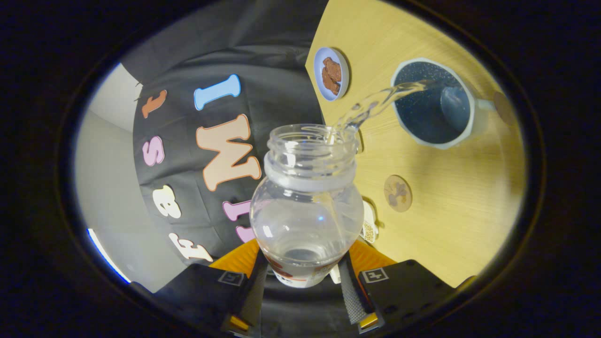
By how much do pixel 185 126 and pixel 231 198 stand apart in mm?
530

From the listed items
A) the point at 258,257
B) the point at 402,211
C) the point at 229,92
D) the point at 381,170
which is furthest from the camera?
the point at 229,92

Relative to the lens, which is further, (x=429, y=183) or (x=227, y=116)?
(x=227, y=116)

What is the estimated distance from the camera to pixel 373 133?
0.306 m

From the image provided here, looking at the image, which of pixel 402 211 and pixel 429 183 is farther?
pixel 402 211

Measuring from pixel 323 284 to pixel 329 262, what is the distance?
87.9 cm

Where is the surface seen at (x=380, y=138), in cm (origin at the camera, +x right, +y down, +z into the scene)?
(16.1, -8.9, 28.9)

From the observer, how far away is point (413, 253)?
22.6cm

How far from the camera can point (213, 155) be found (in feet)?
2.156

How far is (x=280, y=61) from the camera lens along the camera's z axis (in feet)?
1.893

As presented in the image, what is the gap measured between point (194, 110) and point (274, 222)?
0.899m

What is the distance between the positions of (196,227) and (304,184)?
995 millimetres

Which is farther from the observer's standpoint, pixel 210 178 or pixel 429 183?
pixel 210 178

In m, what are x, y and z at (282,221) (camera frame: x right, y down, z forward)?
(-0.012, 0.028, 0.077)

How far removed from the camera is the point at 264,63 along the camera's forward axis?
575mm

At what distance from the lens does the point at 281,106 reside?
0.651 meters

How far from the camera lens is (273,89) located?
0.625 m

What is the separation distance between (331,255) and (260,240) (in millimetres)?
44

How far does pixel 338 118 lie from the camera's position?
1.472ft

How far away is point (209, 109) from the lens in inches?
24.34

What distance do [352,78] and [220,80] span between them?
71.9cm

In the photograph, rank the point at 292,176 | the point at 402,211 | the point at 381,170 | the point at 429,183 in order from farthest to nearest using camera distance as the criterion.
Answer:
the point at 381,170
the point at 402,211
the point at 429,183
the point at 292,176

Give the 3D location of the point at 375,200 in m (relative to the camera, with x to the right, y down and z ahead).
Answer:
(0.186, 0.076, 0.369)
